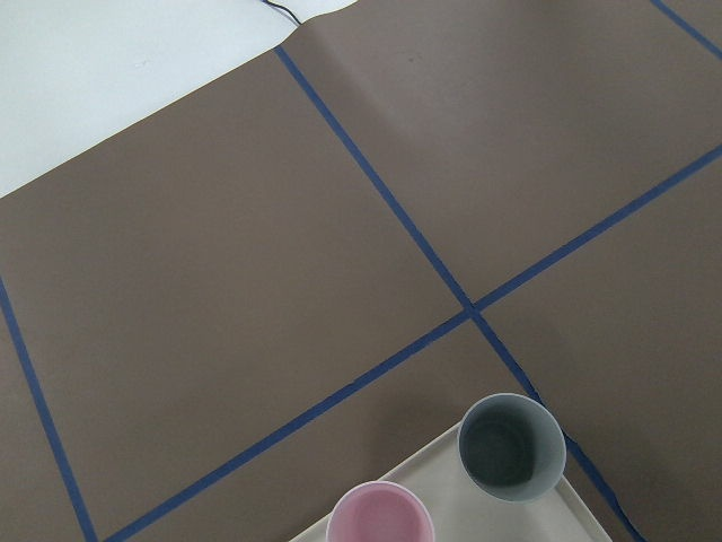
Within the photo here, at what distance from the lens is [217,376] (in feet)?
1.65

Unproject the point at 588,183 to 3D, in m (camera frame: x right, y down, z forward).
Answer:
(0.231, -0.092, 0.535)

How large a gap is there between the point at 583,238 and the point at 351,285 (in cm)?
23.3

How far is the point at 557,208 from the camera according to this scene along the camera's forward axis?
528mm

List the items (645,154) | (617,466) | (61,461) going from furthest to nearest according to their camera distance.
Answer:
(645,154) → (61,461) → (617,466)

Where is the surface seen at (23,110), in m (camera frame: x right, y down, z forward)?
(-0.499, -0.242, 0.770)

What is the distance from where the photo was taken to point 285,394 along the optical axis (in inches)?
19.27

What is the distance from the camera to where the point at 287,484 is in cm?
46.3

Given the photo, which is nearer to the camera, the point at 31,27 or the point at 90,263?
the point at 90,263

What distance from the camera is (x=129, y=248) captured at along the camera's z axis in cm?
55.8

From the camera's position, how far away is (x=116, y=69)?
2.564 feet

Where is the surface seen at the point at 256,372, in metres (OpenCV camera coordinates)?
(-0.100, 0.093, 0.500)

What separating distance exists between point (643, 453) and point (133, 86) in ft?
2.57

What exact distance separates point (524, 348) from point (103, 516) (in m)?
0.41

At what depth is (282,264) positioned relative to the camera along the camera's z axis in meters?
0.54

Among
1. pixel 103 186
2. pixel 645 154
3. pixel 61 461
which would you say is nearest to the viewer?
pixel 61 461

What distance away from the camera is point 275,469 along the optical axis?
1.535 feet

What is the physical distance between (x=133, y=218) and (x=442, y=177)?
336 mm

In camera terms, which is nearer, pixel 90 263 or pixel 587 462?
pixel 587 462

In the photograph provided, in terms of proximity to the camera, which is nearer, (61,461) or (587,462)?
(587,462)

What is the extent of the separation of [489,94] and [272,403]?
402mm

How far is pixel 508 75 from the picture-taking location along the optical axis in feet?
1.93

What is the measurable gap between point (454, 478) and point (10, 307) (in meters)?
0.48
